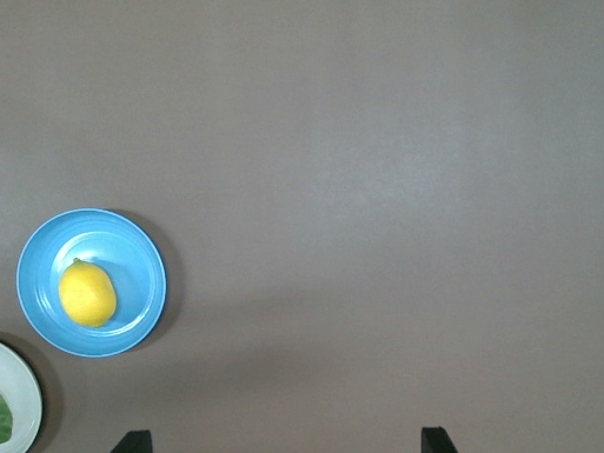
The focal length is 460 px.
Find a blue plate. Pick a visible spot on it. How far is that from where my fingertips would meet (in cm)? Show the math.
Where the fingertips would meet: at (288, 434), depth: about 16.4 cm
Blue plate: at (99, 237), depth: about 60.8 cm
Ahead = object depth - fingertip depth = 60.8 - 16.4 = 44.4 cm
Right of the fingertips: about -28.2 cm
Down from the fingertips: about -10.3 cm
Distance = sqrt(ahead^2 + right^2 + down^2) = sqrt(44.4^2 + (-28.2)^2 + (-10.3)^2) = 53.6 cm
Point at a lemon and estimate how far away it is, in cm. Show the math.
Pixel: (86, 291)
Edges: (65, 272), (110, 317)
Span in pixels = sqrt((110 - 65)^2 + (317 - 272)^2) = 64 px
Physical span: about 7.8 cm
Depth = focal length * physical span / span in pixels = 460 * 7.8 / 64 = 56.1 cm
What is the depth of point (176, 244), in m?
0.618
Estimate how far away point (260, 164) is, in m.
0.609
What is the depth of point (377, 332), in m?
0.627
